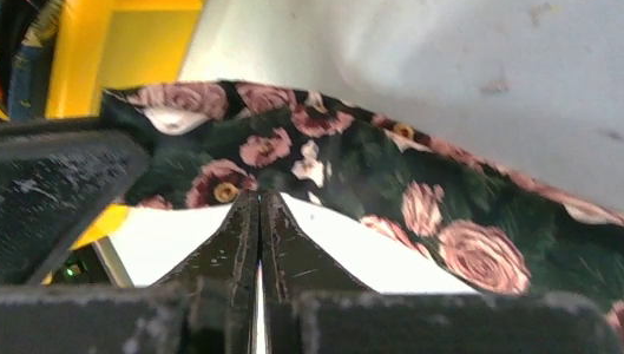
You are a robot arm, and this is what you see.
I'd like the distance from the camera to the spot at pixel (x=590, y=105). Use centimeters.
12.1 centimetres
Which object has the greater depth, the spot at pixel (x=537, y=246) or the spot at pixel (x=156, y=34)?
the spot at pixel (x=156, y=34)
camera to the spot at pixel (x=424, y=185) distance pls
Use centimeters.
13.9 centimetres
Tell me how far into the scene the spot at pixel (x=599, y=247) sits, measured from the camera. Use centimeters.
11.5 centimetres
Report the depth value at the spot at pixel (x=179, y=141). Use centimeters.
14.3 centimetres
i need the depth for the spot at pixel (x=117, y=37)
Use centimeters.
17.1 centimetres
